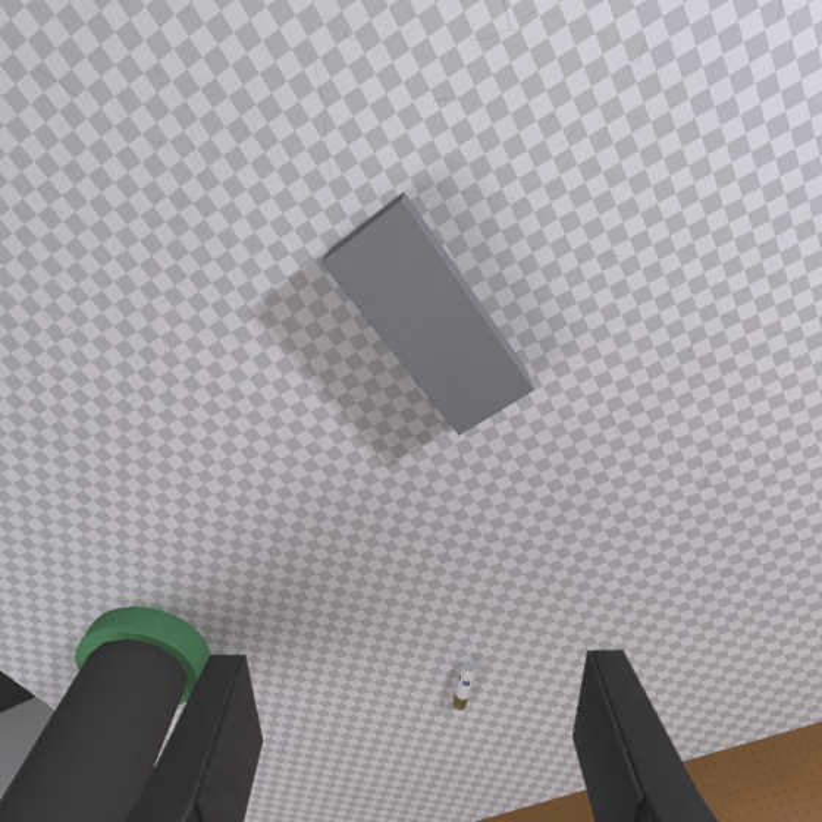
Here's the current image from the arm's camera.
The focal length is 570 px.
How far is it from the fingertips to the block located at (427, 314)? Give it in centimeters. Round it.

20 centimeters

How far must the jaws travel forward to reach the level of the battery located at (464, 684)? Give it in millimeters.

224 millimeters

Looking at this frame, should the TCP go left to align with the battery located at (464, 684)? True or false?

false

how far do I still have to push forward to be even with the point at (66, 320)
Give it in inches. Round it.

9 inches

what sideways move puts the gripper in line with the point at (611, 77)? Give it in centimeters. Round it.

9 centimeters right

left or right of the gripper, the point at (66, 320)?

left

